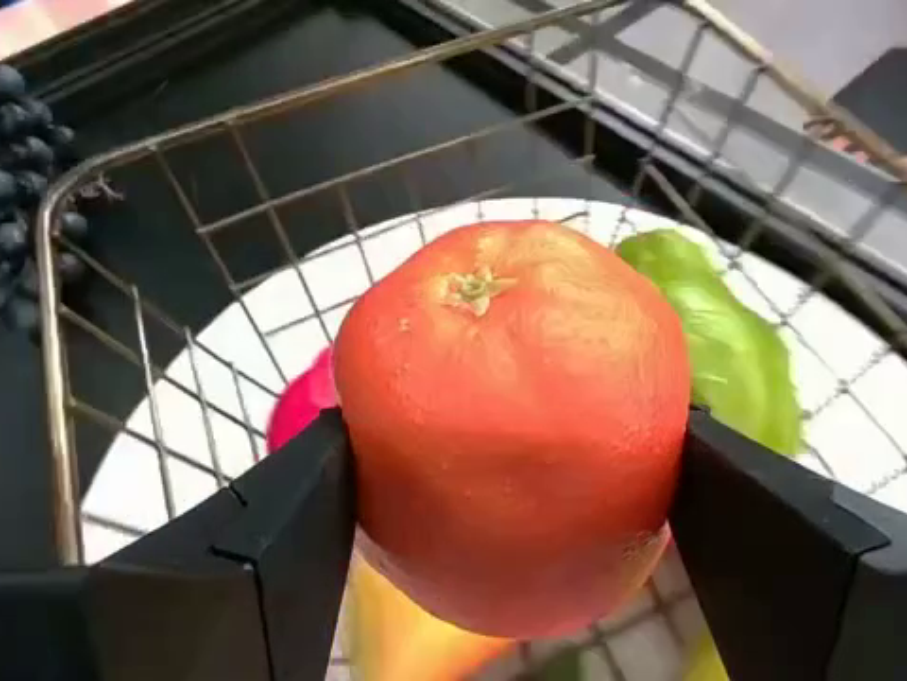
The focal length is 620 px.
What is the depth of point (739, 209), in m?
0.31
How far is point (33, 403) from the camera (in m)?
0.29
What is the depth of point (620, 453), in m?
0.09
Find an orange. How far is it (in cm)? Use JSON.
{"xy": [513, 439], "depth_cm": 8.8}
